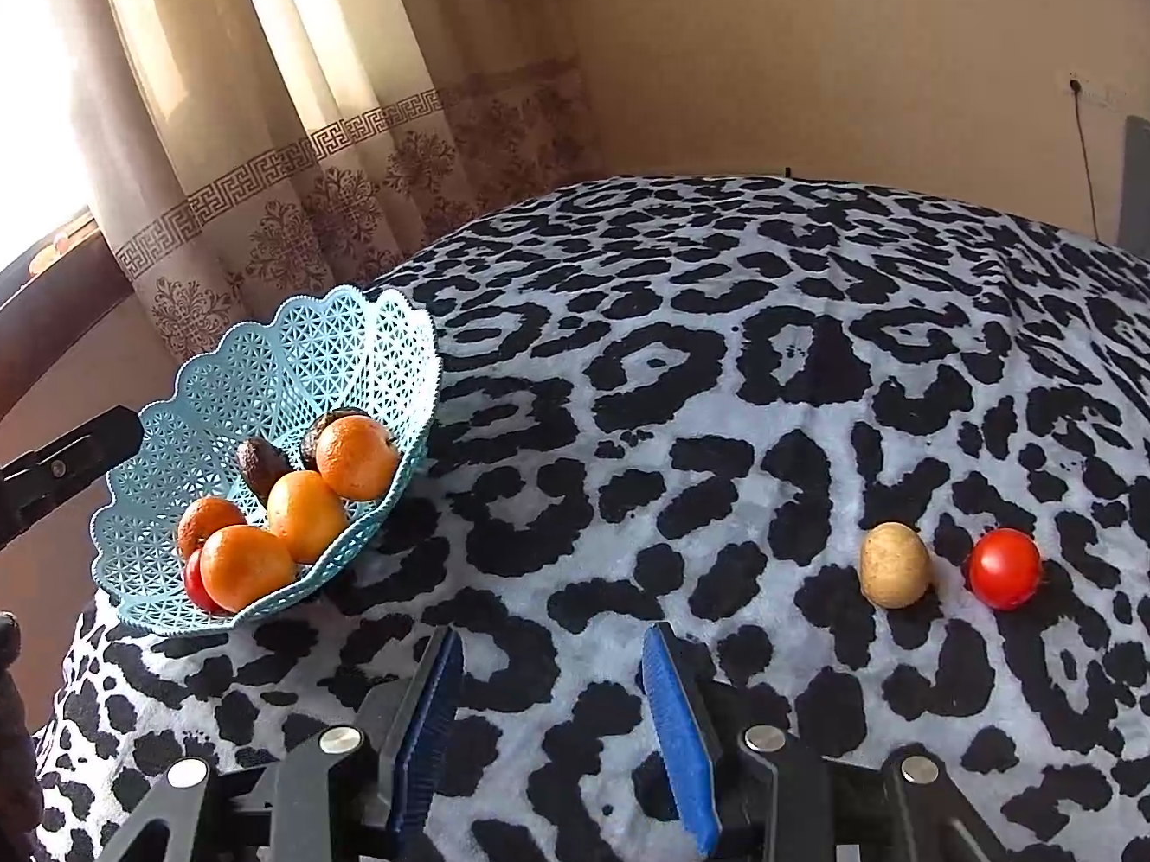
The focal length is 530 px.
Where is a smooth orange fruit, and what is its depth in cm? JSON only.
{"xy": [357, 460], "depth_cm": 21.7}
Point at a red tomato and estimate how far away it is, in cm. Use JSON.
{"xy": [1006, 565], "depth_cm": 12.5}
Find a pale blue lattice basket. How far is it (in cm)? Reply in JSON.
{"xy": [333, 351], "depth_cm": 29.8}
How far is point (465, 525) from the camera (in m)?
0.223
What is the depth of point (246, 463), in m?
0.229
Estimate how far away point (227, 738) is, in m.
0.173
